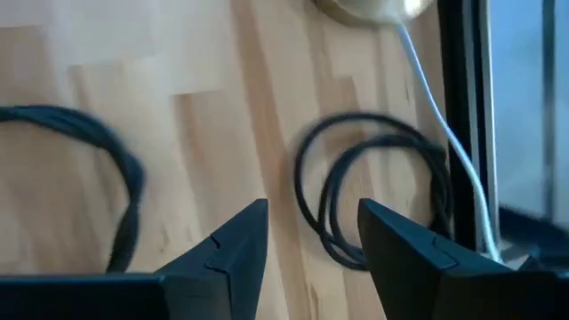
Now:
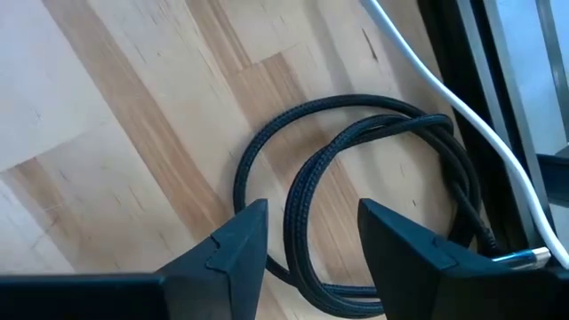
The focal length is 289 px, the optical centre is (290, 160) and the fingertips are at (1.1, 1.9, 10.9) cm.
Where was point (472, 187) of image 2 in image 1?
[448, 202]
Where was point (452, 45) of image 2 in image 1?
[458, 98]
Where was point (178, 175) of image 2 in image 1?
[267, 135]
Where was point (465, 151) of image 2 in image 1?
[449, 176]
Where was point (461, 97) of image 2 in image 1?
[455, 134]
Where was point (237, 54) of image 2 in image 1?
[326, 70]
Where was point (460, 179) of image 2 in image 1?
[442, 194]
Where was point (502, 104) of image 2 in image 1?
[481, 147]
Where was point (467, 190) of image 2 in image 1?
[444, 204]
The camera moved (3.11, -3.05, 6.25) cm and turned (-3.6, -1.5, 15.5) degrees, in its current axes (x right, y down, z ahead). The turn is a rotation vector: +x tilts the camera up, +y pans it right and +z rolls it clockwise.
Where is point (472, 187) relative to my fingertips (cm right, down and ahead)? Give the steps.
In image 1: (448, 202)
Lens distortion: small
Without the rotation = (448, 202) rotated by (3.6, 1.5, -15.5) degrees = (461, 139)
Shift in y = 139 - 187 = -48 px
Pixels from centre = 139 - 160 = -21 px
Depth = (focal length · move down - pixels from centre · move ahead) / shift = (289 · (-3.05) - (-21) · 6.25) / (-48) = (-881.45 - (-131.25)) / (-48) = -750.2 / (-48) = 15.6 cm
Right of the camera = (x - centre x) · depth / focal length = (472 - 290) · 15.6 / 289 = 9.8 cm
Down from the camera = (y - centre y) · depth / focal length = (187 - 160) · 15.6 / 289 = 1.5 cm
From the fingertips = (right, down, depth) - fingertips = (9.8, 1.5, 15.6) - (1.1, 1.9, 10.9) = (8.7, -0.4, 4.7) cm
If I closed now, would that point be between the fingertips? no
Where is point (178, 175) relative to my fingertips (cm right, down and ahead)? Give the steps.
In image 1: (267, 135)
Lens distortion: small
Without the rotation = (267, 135) rotated by (3.6, 1.5, -15.5) degrees = (266, 123)
Shift in x = 266 - 178 = 88 px
Pixels from centre = 266 - 290 = -24 px
Depth = (focal length · move right - pixels from centre · move ahead) / shift = (289 · 3.11 - (-24) · 6.25) / 88 = (898.79 - (-150)) / 88 = 1048.79 / 88 = 11.9 cm
Right of the camera = (x - centre x) · depth / focal length = (178 - 290) · 11.9 / 289 = -4.6 cm
Down from the camera = (y - centre y) · depth / focal length = (175 - 160) · 11.9 / 289 = 0.6 cm
From the fingertips = (right, down, depth) - fingertips = (-4.6, 0.6, 11.9) - (1.1, 1.9, 10.9) = (-5.7, -1.3, 1.0) cm
If I closed now, would that point be between the fingertips? no
